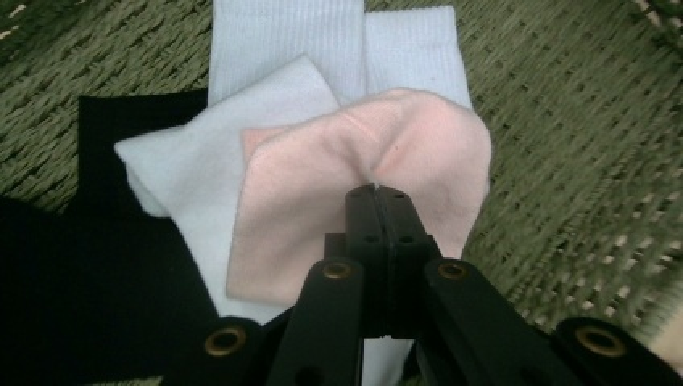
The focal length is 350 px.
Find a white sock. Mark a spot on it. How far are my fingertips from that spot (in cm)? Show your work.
Where the fingertips would meet: at (371, 216), depth ≈ 11.4 cm
White sock: at (269, 31), depth ≈ 15.9 cm
Ahead = object depth - fingertip depth = 15.9 - 11.4 = 4.5 cm
Right of the fingertips ≈ -4.2 cm
Down from the fingertips ≈ -8.1 cm
Straight-line distance = sqrt(ahead^2 + right^2 + down^2) = sqrt(4.5^2 + (-4.2)^2 + (-8.1)^2) = 10.2 cm
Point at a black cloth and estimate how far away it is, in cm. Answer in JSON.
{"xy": [107, 309], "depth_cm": 13.6}
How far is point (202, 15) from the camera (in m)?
0.165
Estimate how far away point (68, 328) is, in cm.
13.6
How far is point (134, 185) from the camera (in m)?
0.141
